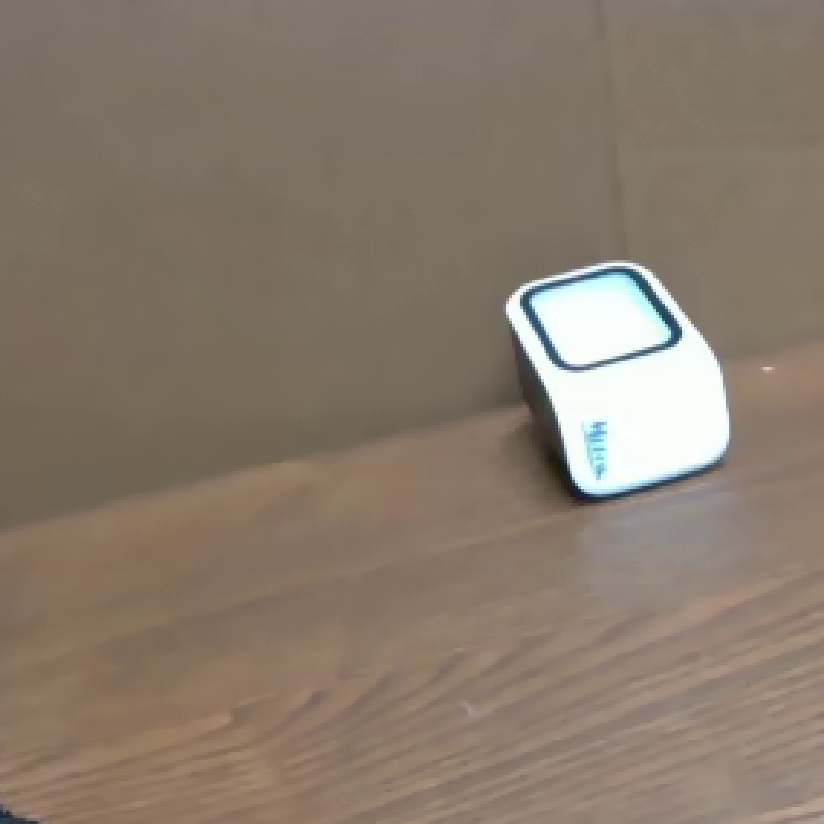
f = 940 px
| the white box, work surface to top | 0.085 meters. |
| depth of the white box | 0.477 meters. |
